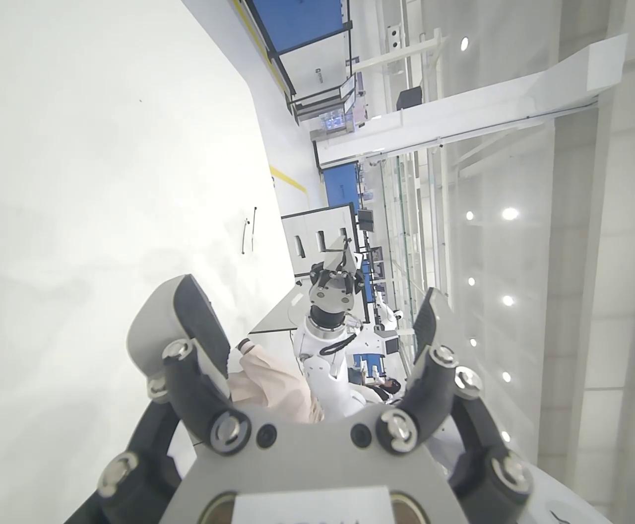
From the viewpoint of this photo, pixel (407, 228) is 481 centimeters away.
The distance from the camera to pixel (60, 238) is 18 centimeters.
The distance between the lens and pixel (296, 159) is 289 centimeters.
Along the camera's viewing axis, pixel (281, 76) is 259 centimeters out.
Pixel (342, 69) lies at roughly 271 centimeters from the camera.
